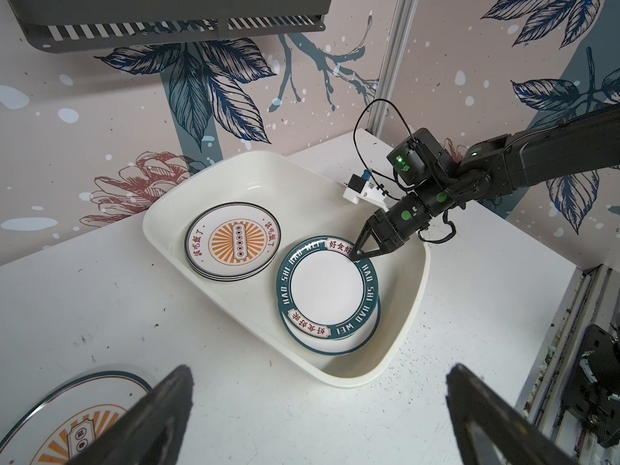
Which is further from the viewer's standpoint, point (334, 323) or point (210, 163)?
point (210, 163)

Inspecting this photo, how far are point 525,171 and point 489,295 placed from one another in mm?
298

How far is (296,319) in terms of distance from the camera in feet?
1.437

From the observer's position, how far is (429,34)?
0.693 metres

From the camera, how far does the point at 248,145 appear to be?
0.682 metres

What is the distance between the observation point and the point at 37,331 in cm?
41.0

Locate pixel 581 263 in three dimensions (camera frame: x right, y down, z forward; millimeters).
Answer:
(690, 74, 640)

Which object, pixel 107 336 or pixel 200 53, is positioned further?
pixel 200 53

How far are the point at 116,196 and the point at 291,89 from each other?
46.0 cm

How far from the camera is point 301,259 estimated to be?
509 mm

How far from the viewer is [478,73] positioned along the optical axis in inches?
25.06

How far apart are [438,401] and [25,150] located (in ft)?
2.415

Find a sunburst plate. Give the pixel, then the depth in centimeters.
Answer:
(56, 418), 34.7 centimeters

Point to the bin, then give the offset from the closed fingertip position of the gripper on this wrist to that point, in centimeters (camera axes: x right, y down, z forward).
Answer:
(350,380), offset (4.8, 11.9, 22.6)

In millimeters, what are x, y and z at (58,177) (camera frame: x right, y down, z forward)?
(-437, -89, 469)

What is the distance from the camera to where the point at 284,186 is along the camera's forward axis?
2.066 feet

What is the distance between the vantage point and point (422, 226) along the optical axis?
429 millimetres

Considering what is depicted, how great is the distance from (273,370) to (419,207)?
1.080 feet

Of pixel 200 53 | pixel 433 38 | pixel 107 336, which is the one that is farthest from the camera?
pixel 433 38
